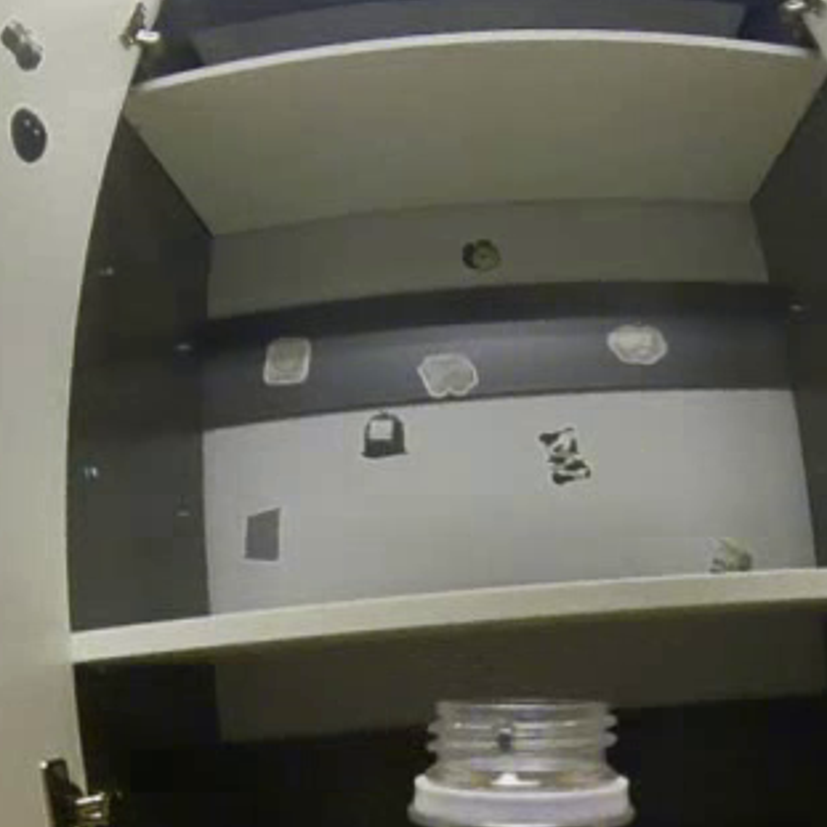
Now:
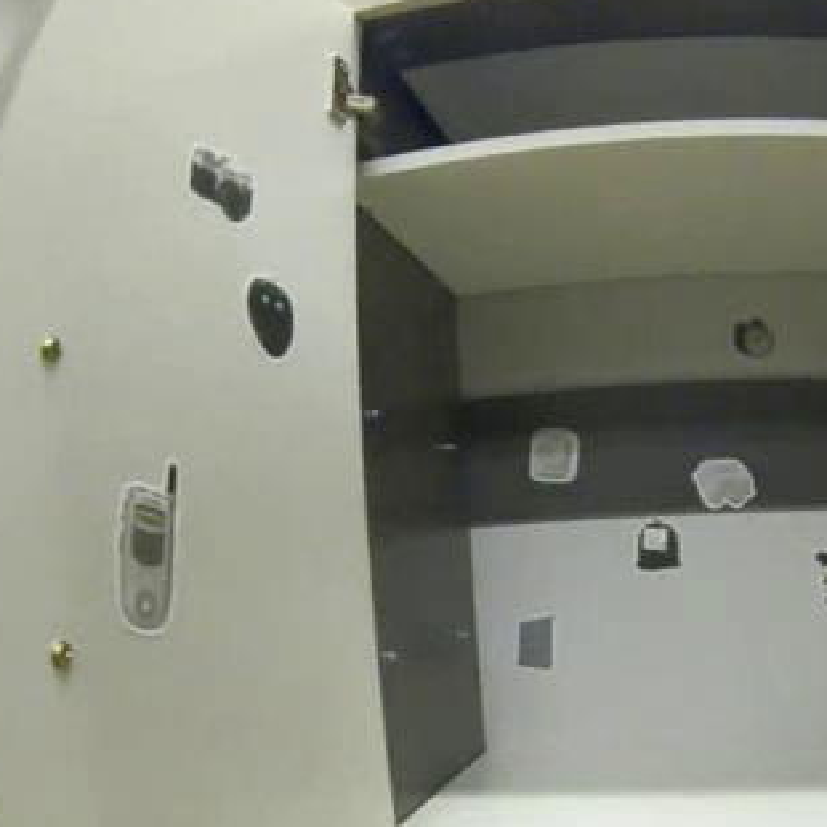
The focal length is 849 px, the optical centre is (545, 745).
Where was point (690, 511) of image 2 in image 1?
[415, 403]
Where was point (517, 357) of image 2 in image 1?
[261, 283]
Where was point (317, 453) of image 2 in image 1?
[44, 243]
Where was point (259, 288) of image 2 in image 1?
[24, 114]
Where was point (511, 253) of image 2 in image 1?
[262, 180]
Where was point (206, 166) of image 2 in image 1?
[14, 31]
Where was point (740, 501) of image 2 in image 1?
[464, 389]
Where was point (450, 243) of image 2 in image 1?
[207, 167]
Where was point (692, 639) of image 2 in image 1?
[418, 521]
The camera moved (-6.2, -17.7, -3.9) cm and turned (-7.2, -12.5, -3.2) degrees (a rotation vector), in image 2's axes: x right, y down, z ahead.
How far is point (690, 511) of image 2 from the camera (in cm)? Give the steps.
Match in image 1: (415, 403)
Lens distortion: too large to triangulate
Depth by eye: about 60.3 cm
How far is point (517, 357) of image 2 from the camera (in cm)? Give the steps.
Match in image 1: (261, 283)
Lens distortion: too large to triangulate
Depth by eye: about 58.7 cm
